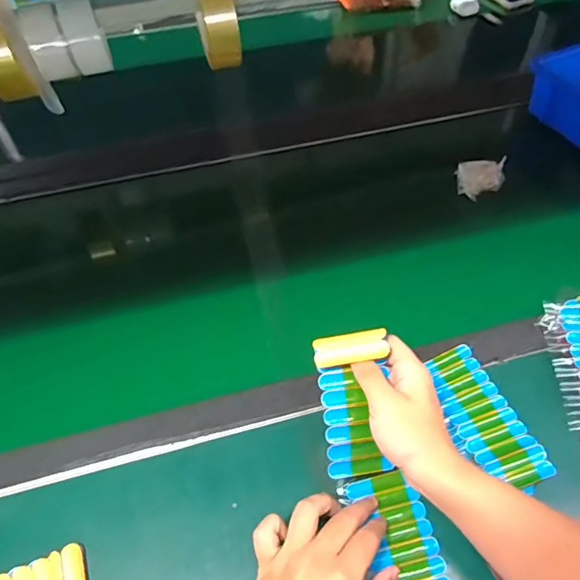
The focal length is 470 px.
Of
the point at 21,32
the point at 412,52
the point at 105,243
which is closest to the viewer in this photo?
the point at 21,32

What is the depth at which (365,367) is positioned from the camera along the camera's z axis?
15.73 inches

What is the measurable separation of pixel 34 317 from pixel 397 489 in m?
0.58

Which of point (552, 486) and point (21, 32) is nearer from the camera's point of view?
point (552, 486)

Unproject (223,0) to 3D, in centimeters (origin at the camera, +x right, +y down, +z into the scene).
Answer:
(-8.1, -35.7, 64.2)

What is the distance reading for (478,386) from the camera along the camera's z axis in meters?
0.47

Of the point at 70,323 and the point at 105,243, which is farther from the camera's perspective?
the point at 105,243

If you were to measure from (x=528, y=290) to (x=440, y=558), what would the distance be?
49.5 cm

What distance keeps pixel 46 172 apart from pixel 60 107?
12.3 centimetres

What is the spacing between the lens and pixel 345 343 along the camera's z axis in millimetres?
406

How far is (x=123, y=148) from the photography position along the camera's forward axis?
810 mm

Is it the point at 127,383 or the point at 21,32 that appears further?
the point at 127,383

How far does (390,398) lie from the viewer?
0.37 meters

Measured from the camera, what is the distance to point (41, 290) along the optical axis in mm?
755

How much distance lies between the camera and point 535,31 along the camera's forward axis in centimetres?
123.7

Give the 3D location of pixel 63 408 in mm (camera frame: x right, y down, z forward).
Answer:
(-313, 167, 667)

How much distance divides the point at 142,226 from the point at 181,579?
0.64 m

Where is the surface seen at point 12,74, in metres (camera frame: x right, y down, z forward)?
(-0.337, -0.260, 0.637)

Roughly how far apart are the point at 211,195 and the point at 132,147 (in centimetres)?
15.4

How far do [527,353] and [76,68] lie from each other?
2.141ft

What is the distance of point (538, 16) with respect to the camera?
47.23 inches

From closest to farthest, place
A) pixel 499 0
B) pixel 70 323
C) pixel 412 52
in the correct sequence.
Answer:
pixel 70 323, pixel 499 0, pixel 412 52

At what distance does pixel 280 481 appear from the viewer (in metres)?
0.42
